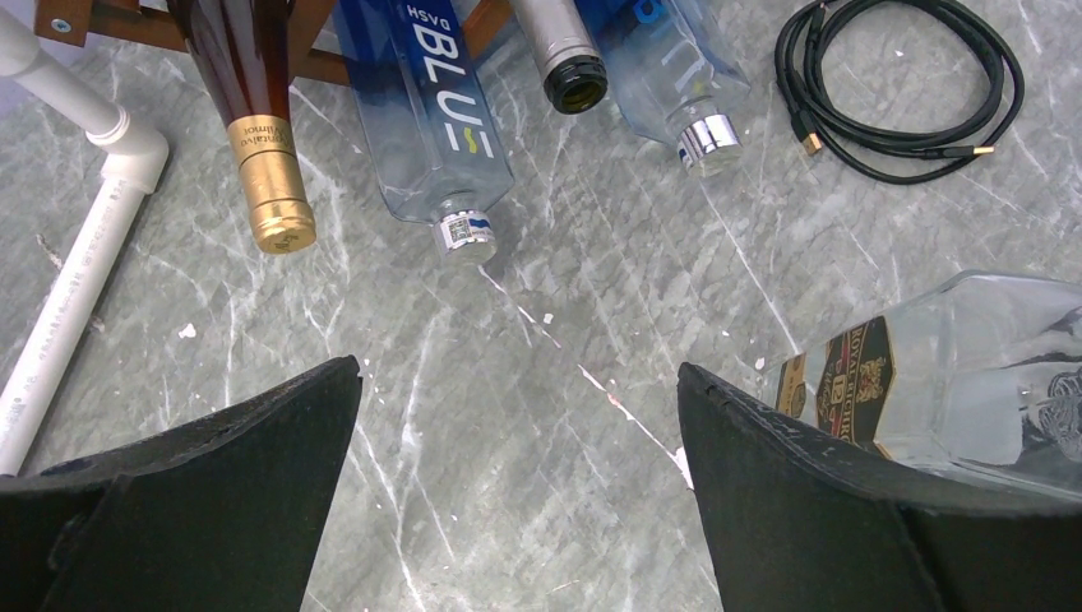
> To put a marker next to the black cap near <576, 82> on the side farthest from the gold cap near <260, 133>, should it go on the right or left of the black cap near <576, 82> in the photo?
right
> Suppose a hand passes sideways just in front of the lens, blocking the black cap near <576, 82> later than the gold cap near <260, 133>. From which side, right or left, did it enter?
left
